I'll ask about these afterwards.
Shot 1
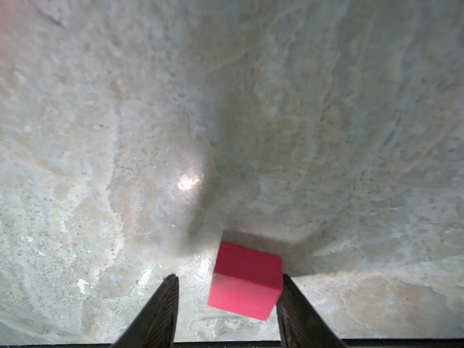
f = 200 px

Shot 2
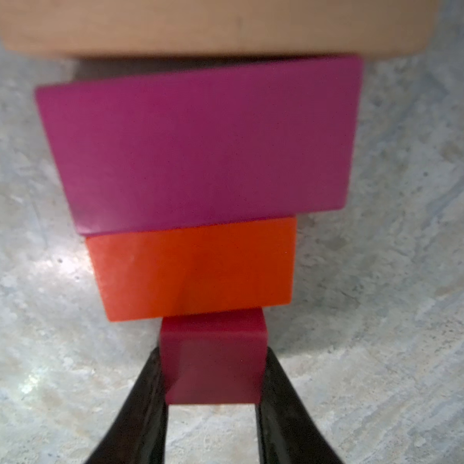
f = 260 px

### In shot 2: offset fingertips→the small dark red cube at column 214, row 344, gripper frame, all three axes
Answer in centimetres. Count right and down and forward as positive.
(+0, -3, -1)

